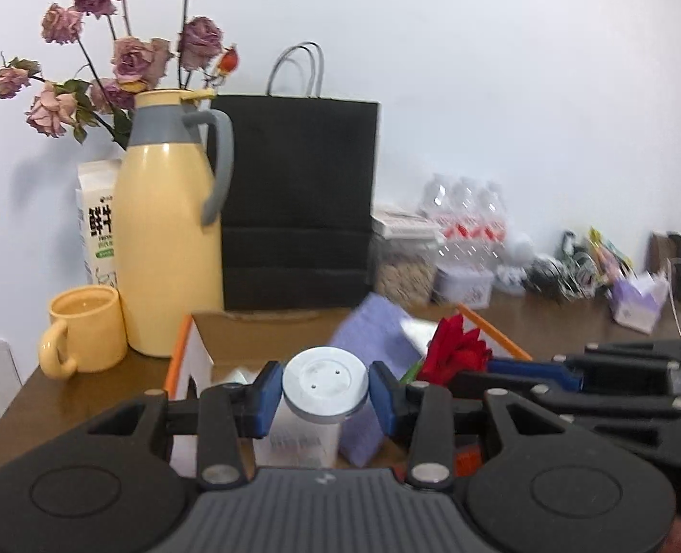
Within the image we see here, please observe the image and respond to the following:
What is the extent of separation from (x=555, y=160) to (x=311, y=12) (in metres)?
0.623

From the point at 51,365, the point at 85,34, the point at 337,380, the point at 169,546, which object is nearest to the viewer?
the point at 169,546

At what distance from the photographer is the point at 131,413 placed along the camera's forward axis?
3.16 inches

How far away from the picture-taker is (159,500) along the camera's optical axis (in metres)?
0.046

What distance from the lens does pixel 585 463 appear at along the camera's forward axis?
5.3 centimetres

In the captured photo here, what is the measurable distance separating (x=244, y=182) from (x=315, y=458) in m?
0.398

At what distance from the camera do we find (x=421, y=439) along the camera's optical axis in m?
0.073

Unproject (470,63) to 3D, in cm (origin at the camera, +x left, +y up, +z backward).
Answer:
(-26.6, 43.2, -59.9)

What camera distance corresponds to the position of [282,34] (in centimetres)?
52.1

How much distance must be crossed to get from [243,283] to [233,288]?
0.056ft

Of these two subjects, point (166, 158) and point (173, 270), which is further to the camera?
point (173, 270)

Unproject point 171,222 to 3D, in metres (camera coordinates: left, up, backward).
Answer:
(0.182, 0.059, -0.353)

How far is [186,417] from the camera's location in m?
0.088

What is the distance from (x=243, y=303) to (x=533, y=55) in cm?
80.7

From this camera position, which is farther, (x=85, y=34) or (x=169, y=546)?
(x=85, y=34)

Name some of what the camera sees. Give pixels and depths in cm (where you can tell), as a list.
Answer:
- orange-edged box (182,345): 29.6 cm
- white bottle (313,421)

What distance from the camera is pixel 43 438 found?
0.741 feet

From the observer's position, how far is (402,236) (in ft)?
1.704
